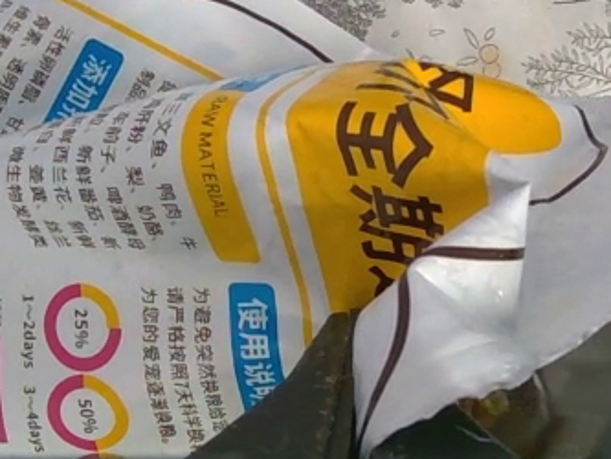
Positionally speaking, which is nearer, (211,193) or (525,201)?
(525,201)

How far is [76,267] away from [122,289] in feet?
0.04

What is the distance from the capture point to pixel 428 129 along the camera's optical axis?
0.14 meters

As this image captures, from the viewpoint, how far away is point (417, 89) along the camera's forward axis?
148 millimetres

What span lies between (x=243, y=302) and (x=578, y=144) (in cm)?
7.3

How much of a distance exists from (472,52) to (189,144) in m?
0.24

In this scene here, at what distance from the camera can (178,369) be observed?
0.17 meters

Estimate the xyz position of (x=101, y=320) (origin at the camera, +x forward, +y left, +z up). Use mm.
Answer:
(177, 44, -20)

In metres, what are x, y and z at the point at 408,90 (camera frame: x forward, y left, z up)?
(0.145, -0.019, 0.026)

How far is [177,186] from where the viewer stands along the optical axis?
0.528 feet

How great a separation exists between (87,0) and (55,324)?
0.08 m

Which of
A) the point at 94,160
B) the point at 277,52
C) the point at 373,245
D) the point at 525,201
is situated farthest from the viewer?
the point at 277,52

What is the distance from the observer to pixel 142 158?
6.42 inches

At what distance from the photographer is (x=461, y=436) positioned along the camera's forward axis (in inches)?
3.41

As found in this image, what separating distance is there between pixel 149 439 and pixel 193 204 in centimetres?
5.4

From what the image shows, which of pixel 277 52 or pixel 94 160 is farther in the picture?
pixel 277 52

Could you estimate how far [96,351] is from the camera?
178mm

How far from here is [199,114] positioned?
6.24 inches

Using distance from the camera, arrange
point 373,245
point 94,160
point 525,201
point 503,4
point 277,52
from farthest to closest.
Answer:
point 503,4
point 277,52
point 94,160
point 373,245
point 525,201

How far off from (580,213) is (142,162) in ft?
0.28

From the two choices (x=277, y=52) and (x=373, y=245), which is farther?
(x=277, y=52)

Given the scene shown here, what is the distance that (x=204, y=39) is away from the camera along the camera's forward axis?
0.20 m

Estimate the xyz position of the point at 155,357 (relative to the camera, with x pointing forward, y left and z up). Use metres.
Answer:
(0.172, 0.032, -0.027)
